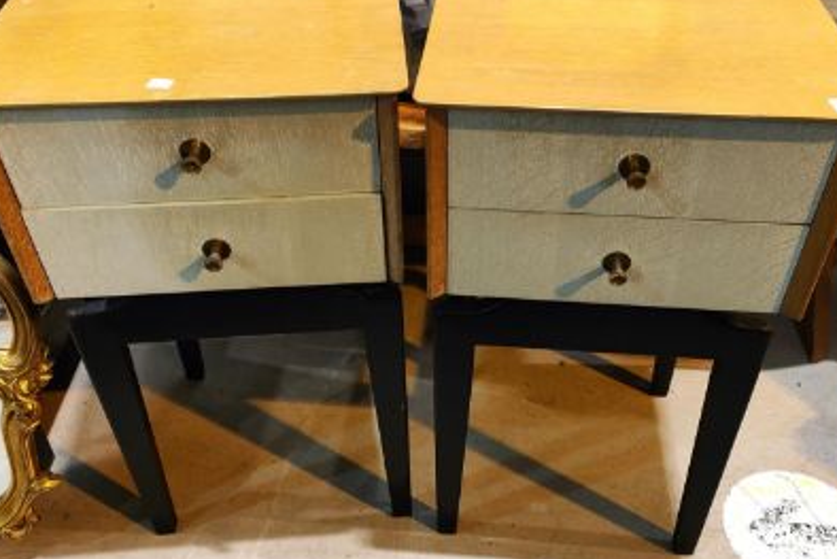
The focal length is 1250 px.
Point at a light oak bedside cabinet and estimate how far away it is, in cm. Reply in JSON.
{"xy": [631, 173], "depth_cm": 120.5}
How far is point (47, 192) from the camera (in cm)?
125.8
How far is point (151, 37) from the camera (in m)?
1.287
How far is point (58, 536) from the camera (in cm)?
163.3
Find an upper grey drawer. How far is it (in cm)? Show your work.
Location: (670, 151)
Endpoints: (449, 160), (827, 168)
Span in the image = sqrt((827 - 449)^2 + (168 - 160)^2) = 378 px
True span: about 36.7 cm
Depth = focal length * true span / span in the image = 1250 * 36.7 / 378 = 121.4 cm
